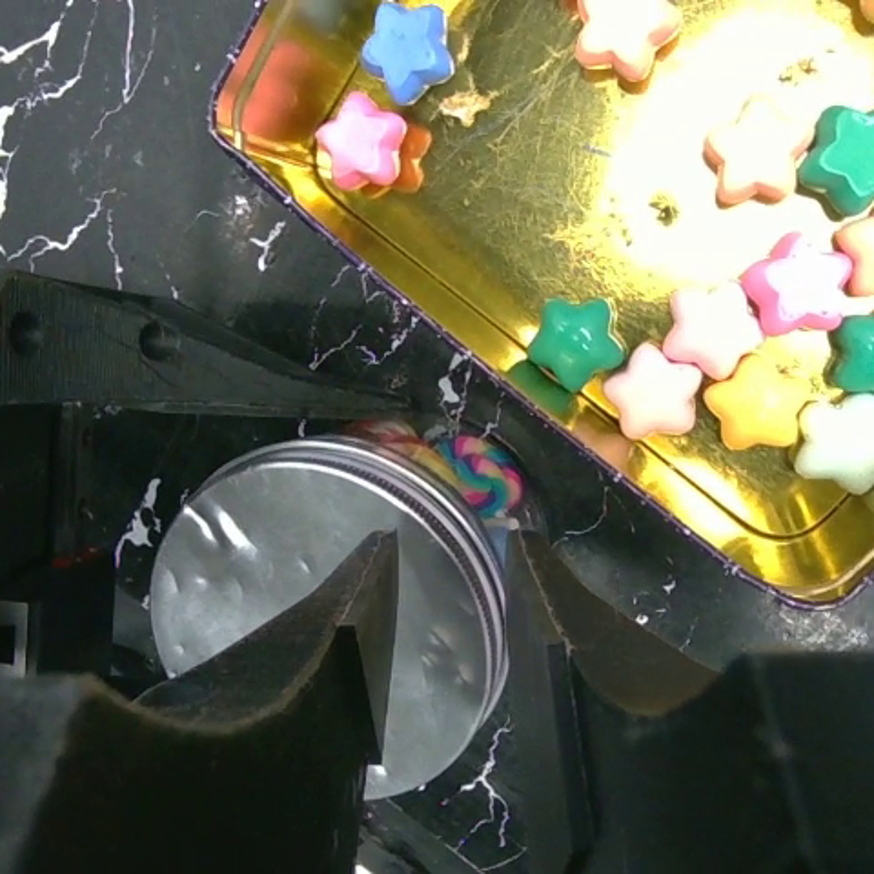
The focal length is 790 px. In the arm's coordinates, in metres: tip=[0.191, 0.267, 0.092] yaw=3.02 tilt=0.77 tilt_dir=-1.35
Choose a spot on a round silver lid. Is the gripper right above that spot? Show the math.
Round silver lid: pixel (284, 510)
Going straight down, the gripper lands at: (470, 527)
Gap right in the picture ≈ -0.040 m
Gap up in the picture ≈ 0.002 m
Picture right, in the arm's axes = (cos(yaw), sin(yaw)) = (cos(3.02), sin(3.02)) = (-0.993, 0.121)
Picture up, in the arm's axes = (-sin(yaw), cos(yaw)) = (-0.121, -0.993)
Move = gap right × picture right + gap up × picture up = -0.040 × (-0.993, 0.121) + 0.002 × (-0.121, -0.993) = (0.039, -0.007) m
Goal = tip + move = (0.191, 0.267) + (0.039, -0.007) = (0.230, 0.260) m
Distance to move = √(0.039² + (-0.007)²) = 0.040 m
Lined up (within 0.02 m)? 0.040 ≥ 0.02, so no
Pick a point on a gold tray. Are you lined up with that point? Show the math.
Gold tray: pixel (563, 201)
Going straight down, the gripper lands at: (470, 527)
Gap right in the picture ≈ 0.008 m
Gap up in the picture ≈ 0.072 m
Picture right, in the arm's axes = (cos(yaw), sin(yaw)) = (cos(3.02), sin(3.02)) = (-0.993, 0.121)
Picture up, in the arm's axes = (-sin(yaw), cos(yaw)) = (-0.121, -0.993)
Move = gap right × picture right + gap up × picture up = 0.008 × (-0.993, 0.121) + 0.072 × (-0.121, -0.993) = (-0.017, -0.071) m
Goal = tip + move = (0.191, 0.267) + (-0.017, -0.071) = (0.174, 0.196) m
Distance to move = √((-0.017)² + (-0.071)²) = 0.073 m
Lined up (within 0.02 m)? 0.073 ≥ 0.02, so no
